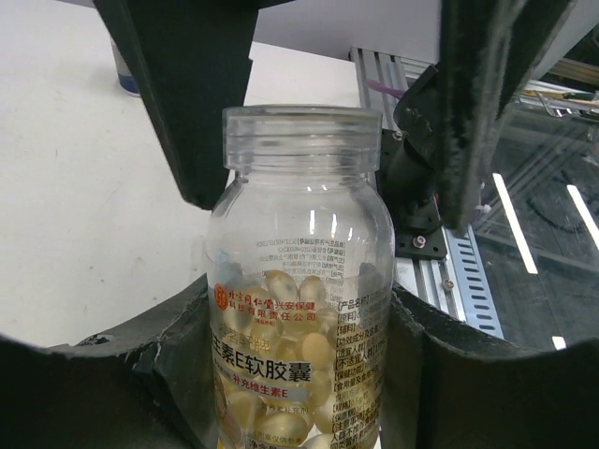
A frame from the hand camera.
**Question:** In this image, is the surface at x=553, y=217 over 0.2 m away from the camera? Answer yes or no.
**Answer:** yes

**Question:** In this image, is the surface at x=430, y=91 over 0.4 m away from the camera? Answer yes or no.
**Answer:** no

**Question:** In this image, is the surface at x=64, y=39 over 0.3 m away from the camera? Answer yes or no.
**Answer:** yes

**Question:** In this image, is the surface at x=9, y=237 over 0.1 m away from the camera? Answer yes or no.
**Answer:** yes

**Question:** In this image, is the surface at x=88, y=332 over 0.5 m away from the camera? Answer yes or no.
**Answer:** no

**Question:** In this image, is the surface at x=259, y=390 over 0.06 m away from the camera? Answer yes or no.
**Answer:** yes

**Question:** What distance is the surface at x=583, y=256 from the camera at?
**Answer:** approx. 0.458 m

